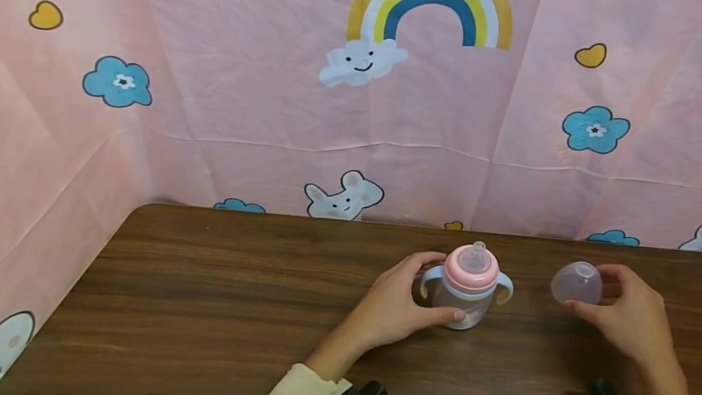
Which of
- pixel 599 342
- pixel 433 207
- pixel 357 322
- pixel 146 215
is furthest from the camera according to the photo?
pixel 146 215

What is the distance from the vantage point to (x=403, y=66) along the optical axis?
530 mm

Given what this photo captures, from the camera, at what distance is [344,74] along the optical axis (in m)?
0.522

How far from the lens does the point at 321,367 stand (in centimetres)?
46.3

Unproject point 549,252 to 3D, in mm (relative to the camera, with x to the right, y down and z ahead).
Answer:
(313, 99, 672)

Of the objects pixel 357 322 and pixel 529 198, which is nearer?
pixel 357 322

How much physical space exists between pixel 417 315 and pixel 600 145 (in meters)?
0.336

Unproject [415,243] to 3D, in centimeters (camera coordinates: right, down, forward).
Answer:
(10.1, 8.0, 69.5)

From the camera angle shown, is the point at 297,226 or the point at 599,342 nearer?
the point at 599,342

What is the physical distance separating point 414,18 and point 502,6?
97mm

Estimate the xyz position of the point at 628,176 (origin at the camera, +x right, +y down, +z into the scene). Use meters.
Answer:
(0.386, -0.030, 0.568)

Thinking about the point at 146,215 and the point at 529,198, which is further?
the point at 146,215

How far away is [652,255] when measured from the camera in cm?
66.9

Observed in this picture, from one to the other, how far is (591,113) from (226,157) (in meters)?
0.502

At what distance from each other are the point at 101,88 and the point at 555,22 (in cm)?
56.8

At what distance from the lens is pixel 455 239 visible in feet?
2.295

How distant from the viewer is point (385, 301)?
0.490 metres

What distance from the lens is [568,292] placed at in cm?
54.6

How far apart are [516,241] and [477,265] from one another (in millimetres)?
235

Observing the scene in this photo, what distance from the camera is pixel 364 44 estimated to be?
0.491m

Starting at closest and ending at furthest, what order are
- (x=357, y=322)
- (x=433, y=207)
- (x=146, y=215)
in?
(x=357, y=322) → (x=433, y=207) → (x=146, y=215)

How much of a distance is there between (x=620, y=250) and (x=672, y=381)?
0.317 m

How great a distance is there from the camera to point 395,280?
1.674 ft
